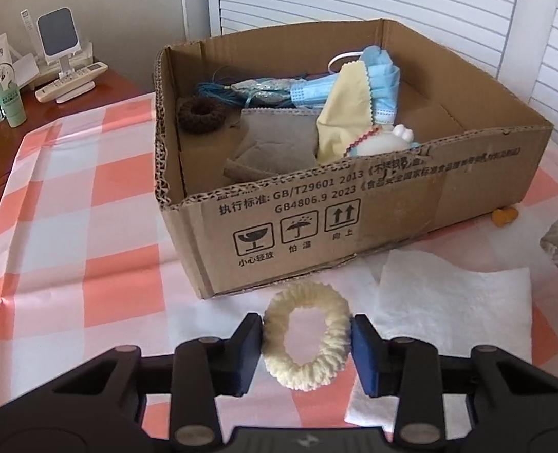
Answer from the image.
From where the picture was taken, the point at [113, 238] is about 25 cm away.
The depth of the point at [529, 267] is 22 cm.
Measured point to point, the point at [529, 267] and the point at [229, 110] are 28 cm apart.
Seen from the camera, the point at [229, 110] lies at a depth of 33 cm.
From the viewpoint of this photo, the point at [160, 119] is 23 cm away.
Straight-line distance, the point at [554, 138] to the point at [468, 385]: 44 cm.
